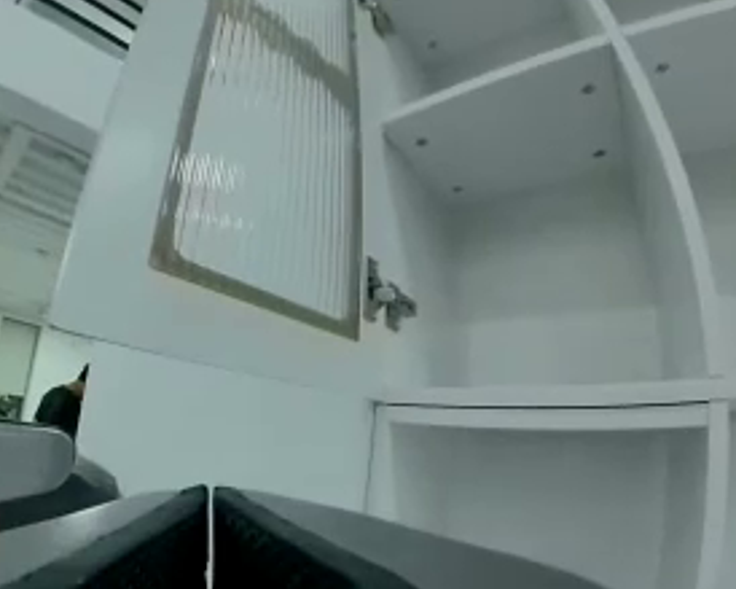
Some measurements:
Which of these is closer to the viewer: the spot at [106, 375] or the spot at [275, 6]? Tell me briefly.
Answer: Going with the spot at [275, 6].
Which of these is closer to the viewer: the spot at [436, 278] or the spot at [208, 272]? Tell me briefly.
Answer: Going with the spot at [208, 272].
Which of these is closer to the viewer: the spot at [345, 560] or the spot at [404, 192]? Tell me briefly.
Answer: Going with the spot at [345, 560].
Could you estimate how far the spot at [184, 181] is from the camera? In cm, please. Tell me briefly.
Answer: 22.9 cm.
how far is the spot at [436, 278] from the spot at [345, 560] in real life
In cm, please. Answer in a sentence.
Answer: It's about 50.9 cm.
